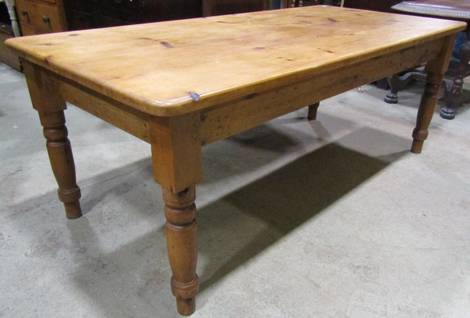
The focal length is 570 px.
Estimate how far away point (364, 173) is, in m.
3.136
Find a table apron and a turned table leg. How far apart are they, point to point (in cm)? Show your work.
Table apron: pixel (309, 92), depth ≈ 221.4 cm
Turned table leg: pixel (179, 199), depth ≈ 189.1 cm
Gap across the image ≈ 61.6 cm
Depth gap = 221.4 - 189.1 = 32.3 cm
Distance = √(gap across the image² + depth gap²) = √(61.6² + 32.3²) = 69.6 cm
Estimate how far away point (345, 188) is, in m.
2.964
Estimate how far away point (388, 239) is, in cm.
256.8
